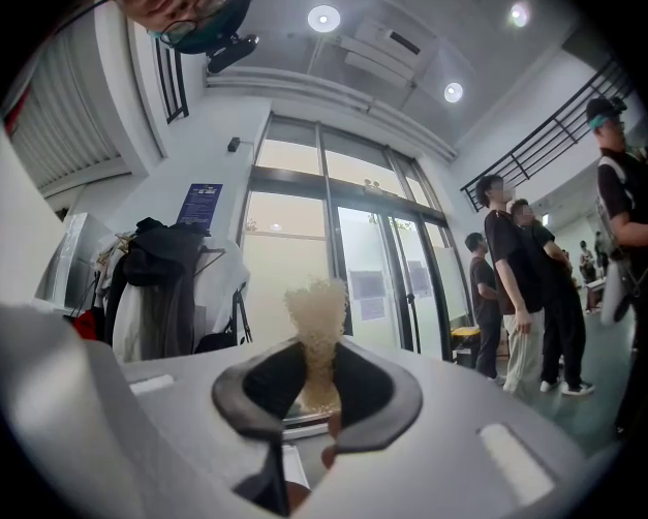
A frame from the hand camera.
camera depth of the spot at (420,223) ... 2.31 metres
closer to viewer the spot at (353,125) vs the spot at (303,261) ... the spot at (303,261)
lens-to-spot at (291,251) distance ... 1.52 metres
viewer distance to the spot at (389,249) ... 1.87 metres
depth to the spot at (267,241) ... 1.47 metres
3D distance between the spot at (291,251) and the spot at (353,125) ... 3.02 metres
the spot at (412,269) observed depth ... 1.95 metres
